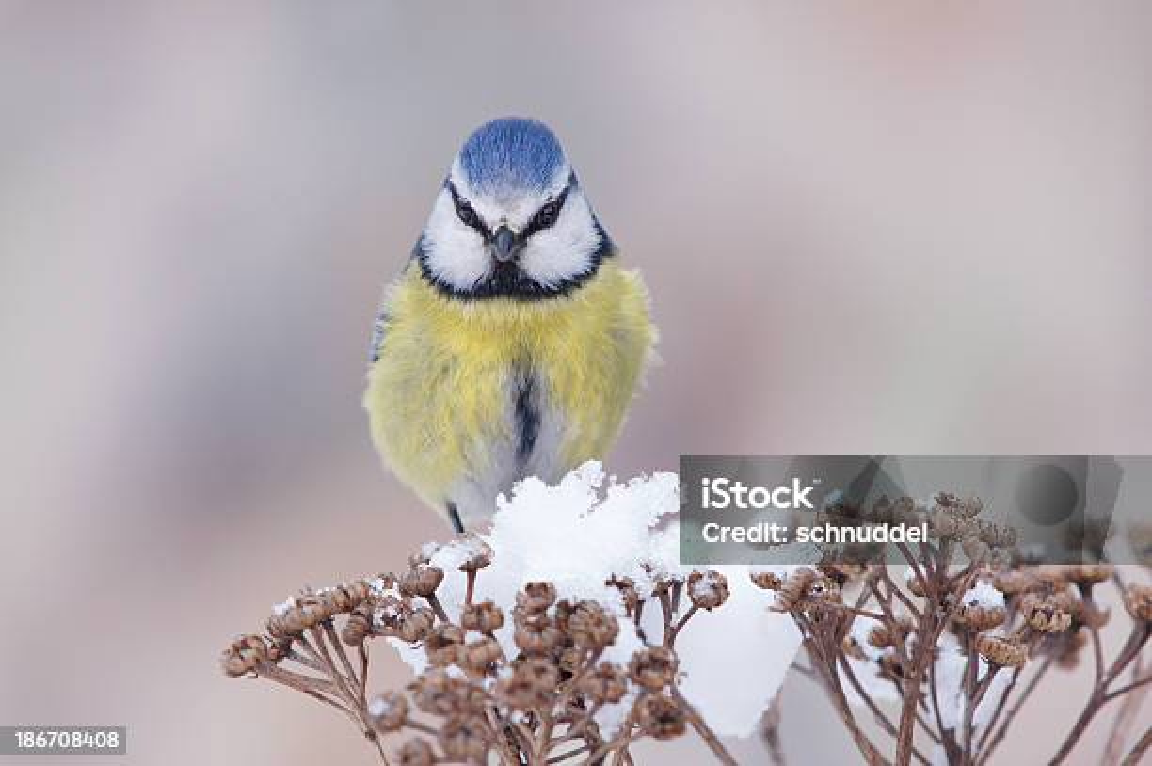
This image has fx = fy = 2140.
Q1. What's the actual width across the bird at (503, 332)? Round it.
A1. About 5 cm

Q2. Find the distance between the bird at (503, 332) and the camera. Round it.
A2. About 41 cm

